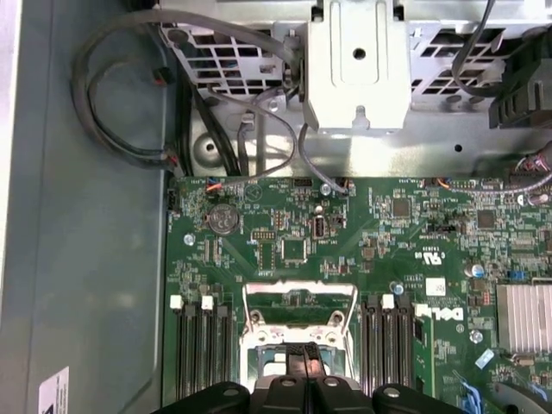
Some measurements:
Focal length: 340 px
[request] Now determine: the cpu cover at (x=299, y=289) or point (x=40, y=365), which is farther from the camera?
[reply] cpu cover at (x=299, y=289)
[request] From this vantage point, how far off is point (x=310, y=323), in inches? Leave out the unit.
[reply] 9.0
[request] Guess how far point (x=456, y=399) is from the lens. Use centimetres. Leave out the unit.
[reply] 22.5
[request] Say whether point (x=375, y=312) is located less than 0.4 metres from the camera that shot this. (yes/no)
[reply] yes
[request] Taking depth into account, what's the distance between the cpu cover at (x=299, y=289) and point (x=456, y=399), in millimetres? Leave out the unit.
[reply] 127
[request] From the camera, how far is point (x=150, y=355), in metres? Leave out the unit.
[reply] 0.217
